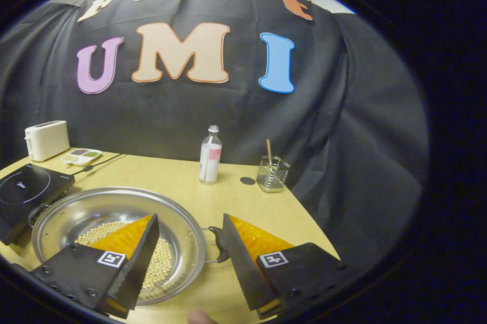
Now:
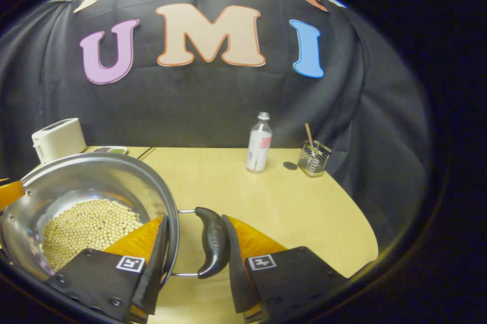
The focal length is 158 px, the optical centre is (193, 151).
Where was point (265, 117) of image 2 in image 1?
[215, 129]
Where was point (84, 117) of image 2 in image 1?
[72, 121]
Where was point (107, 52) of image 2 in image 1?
[96, 65]
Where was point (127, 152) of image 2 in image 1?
[100, 156]
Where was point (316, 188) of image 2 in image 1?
[269, 203]
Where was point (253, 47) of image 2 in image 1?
[218, 63]
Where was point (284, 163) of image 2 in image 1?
[242, 178]
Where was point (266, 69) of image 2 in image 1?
[230, 85]
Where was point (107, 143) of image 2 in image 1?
[88, 146]
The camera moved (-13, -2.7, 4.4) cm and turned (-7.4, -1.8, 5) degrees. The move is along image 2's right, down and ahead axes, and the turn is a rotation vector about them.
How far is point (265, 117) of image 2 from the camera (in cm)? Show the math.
In image 1: (215, 129)
Lens distortion: too large to triangulate
Estimated depth ≈ 39.1 cm
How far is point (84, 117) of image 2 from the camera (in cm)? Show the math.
In image 1: (72, 121)
Lens distortion: too large to triangulate
Estimated depth ≈ 58.3 cm
